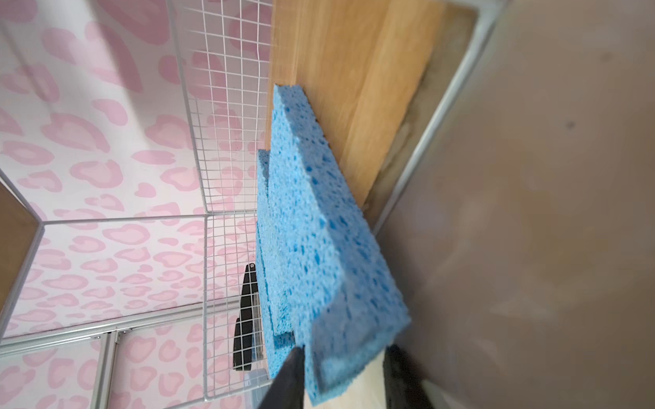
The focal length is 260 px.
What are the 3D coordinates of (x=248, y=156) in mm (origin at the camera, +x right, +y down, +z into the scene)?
(-130, -74, 456)

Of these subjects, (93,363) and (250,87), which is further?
(93,363)

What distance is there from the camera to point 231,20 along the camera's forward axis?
30.6cm

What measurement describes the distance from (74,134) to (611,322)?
50.8 cm

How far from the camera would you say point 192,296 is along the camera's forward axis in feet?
2.657

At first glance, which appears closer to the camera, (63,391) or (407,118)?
(407,118)

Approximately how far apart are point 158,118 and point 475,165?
42.2cm

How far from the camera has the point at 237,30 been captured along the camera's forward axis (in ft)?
1.029

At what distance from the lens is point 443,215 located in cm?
6.8

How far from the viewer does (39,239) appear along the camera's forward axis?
291 millimetres

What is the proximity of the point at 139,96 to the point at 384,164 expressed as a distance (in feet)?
1.281

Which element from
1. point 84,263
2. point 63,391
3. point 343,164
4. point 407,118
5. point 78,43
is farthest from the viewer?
point 63,391

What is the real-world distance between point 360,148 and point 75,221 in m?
0.460

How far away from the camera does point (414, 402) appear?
2.54 inches

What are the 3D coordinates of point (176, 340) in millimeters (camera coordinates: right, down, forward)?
(-453, 386, 813)

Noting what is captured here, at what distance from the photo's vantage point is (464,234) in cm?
6.2

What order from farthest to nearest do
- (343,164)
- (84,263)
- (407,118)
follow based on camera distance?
(84,263)
(343,164)
(407,118)

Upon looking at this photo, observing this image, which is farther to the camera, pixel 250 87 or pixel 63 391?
pixel 63 391

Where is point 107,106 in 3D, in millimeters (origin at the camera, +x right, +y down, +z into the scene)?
(-272, -113, 350)

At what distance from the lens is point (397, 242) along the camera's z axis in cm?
8.9

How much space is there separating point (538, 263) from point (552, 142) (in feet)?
0.068

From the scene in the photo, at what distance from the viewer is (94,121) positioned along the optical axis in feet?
1.181

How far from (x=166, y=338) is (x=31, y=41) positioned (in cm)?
76.9
